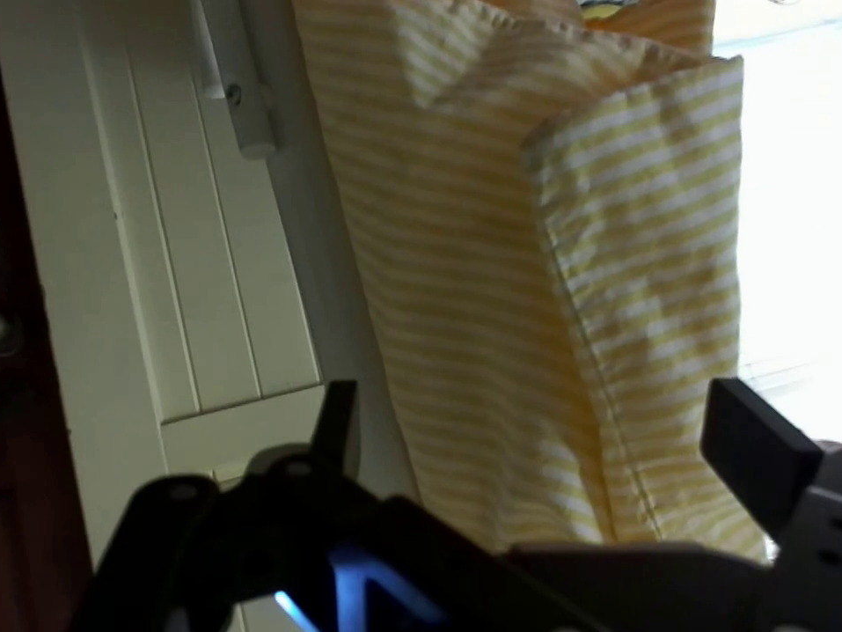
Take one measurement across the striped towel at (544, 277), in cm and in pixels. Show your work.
True size ≈ 13.5 cm
Opposite edges: (364, 285), (735, 269)
Size in the image = √((735 - 364)² + (285 - 269)²) = 371 px
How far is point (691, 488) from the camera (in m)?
0.221
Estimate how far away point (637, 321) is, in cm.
21.3
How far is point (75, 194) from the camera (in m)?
0.878
